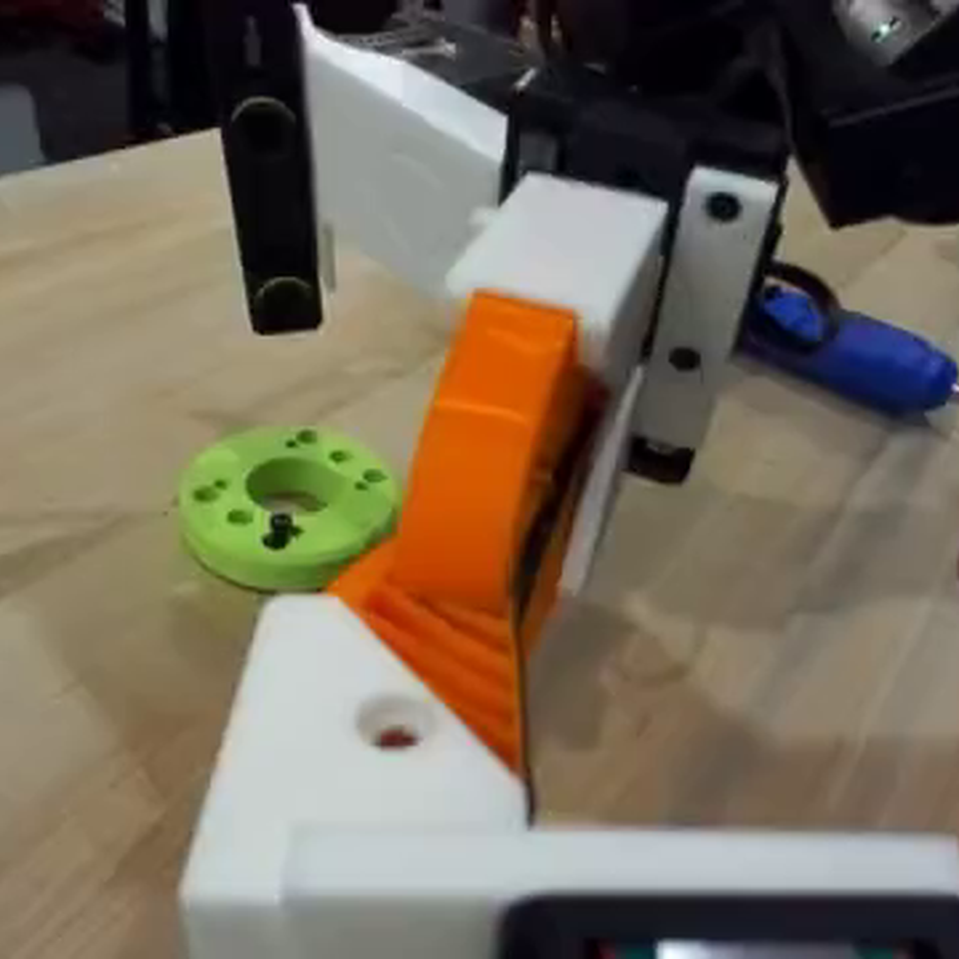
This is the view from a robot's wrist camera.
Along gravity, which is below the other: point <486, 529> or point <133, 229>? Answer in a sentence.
Point <133, 229> is lower.

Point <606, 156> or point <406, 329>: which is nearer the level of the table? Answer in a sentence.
It's point <406, 329>.

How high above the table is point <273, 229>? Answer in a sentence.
It's 14.7 cm up.

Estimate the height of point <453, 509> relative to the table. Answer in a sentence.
It's 19.9 cm up.

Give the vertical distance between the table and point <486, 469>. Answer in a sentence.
Its height is 20.2 cm.

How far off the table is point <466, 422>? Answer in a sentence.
Its height is 20.5 cm.

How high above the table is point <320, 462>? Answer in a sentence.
Its height is 2.1 cm.

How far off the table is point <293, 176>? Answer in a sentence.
It's 16.5 cm up.

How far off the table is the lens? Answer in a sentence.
It's 27.9 cm up.

